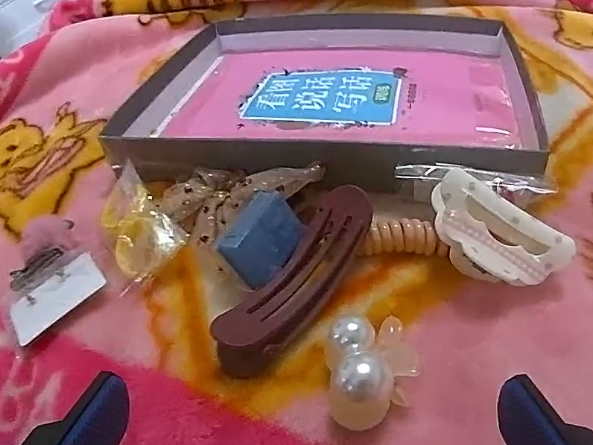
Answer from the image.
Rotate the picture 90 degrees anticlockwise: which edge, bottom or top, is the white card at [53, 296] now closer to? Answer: bottom
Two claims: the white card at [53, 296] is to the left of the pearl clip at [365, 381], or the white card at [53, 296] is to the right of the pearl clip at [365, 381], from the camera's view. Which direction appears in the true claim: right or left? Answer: left
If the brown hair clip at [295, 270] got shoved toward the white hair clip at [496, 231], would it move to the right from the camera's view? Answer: yes
